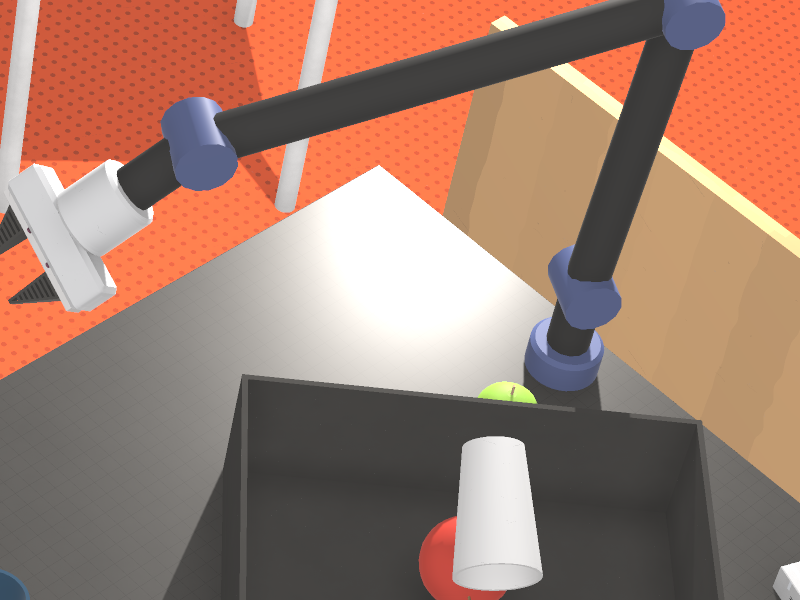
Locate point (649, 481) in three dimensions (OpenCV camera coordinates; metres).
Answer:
(0.219, 0.159, 2.821)

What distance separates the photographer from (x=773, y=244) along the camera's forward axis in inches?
117.56

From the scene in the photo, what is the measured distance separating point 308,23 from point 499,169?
4.777 ft

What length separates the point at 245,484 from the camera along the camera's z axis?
2631 mm

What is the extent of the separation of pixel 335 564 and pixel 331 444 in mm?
106

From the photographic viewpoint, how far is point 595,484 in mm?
2822

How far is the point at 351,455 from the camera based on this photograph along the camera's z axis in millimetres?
2787

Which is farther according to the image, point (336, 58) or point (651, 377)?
point (336, 58)

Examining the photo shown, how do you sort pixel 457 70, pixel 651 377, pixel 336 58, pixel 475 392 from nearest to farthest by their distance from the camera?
pixel 457 70, pixel 475 392, pixel 651 377, pixel 336 58

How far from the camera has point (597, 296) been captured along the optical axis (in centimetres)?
285.9

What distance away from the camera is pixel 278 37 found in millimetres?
4597

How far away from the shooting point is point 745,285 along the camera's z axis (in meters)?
3.04

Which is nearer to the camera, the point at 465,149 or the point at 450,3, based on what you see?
the point at 465,149

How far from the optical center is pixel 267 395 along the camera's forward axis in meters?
2.73

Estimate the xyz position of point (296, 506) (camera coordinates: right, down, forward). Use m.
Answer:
(-0.089, 0.179, 2.781)

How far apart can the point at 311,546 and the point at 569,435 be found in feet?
0.80

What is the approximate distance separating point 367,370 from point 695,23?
0.48 meters

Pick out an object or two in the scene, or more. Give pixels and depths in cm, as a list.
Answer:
- cup (495, 518): 262.1 cm
